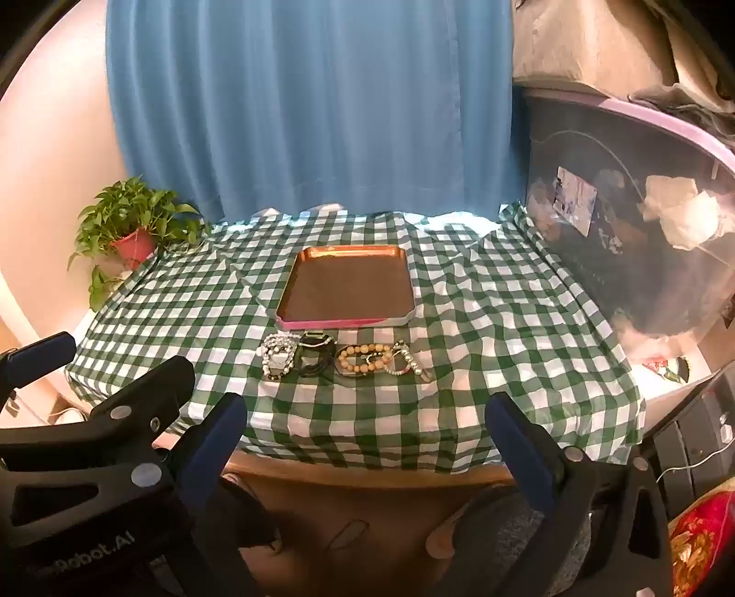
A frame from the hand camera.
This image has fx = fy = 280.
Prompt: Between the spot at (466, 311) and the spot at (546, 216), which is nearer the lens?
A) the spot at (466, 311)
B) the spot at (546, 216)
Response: A

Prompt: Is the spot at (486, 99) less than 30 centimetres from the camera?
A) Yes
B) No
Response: B

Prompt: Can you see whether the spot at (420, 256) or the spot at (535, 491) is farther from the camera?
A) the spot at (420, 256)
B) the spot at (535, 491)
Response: A

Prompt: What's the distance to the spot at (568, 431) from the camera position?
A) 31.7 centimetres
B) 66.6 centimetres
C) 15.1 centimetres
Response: A

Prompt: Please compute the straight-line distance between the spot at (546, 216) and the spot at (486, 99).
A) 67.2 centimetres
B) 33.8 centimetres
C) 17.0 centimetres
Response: B

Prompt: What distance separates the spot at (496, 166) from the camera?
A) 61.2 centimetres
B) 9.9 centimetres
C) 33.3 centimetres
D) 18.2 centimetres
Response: A

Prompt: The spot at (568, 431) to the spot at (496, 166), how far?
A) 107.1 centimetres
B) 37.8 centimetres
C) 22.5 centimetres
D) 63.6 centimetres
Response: D

